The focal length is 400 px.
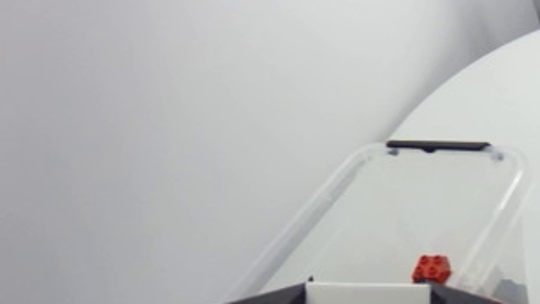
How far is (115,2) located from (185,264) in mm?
384

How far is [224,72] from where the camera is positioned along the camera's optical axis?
594 millimetres

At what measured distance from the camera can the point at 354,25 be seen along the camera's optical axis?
2.369ft

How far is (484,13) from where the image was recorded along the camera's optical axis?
3.118 feet

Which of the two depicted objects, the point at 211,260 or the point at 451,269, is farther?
the point at 211,260

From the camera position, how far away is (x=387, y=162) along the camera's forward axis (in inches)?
14.50

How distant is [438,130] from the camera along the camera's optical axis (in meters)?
0.661

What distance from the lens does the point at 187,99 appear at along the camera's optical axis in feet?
1.858

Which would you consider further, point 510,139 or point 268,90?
point 268,90

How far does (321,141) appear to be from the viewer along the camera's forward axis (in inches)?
27.04

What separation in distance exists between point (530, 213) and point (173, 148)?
1.569ft

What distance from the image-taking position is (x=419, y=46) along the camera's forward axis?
0.818 metres

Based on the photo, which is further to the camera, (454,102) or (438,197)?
(454,102)

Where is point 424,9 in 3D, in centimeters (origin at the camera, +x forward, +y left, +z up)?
(82.5, -33.8, 33.5)

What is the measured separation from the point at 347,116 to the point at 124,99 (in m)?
0.395

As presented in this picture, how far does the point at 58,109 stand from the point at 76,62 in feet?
0.212

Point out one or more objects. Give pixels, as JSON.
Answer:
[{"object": "clear container", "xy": [445, 159]}]

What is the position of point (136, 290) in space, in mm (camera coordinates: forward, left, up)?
(525, 199, -189)
